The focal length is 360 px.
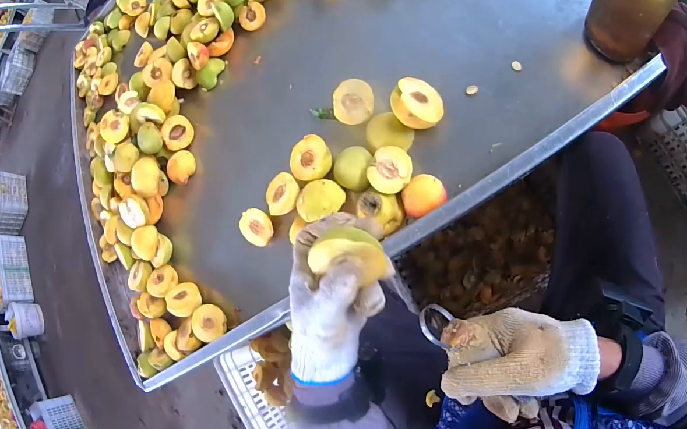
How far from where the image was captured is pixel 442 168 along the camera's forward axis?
0.457 metres

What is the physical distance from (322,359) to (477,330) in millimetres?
132

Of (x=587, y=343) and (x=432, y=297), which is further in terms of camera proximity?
(x=432, y=297)

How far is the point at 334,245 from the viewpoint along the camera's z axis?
268mm

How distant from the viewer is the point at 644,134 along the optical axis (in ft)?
2.062

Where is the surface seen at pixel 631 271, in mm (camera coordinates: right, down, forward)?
(329, 69, 307)

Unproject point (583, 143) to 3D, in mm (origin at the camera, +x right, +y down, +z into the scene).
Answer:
(301, -87, 369)

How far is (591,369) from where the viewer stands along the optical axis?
0.187 metres

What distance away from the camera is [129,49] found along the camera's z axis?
0.808 metres

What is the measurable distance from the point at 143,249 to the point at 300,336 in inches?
18.03

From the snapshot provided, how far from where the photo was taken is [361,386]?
1.062 feet

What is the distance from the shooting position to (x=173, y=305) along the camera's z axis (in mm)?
547

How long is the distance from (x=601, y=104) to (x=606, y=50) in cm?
11.3

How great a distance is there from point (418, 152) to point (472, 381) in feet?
1.080

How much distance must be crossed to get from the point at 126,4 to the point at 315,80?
72.1cm

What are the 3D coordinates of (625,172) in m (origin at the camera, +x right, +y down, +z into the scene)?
(0.329, -0.046, 0.319)

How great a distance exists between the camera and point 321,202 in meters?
0.463

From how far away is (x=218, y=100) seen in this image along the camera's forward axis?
61.8 centimetres

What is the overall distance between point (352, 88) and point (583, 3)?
39.5 cm
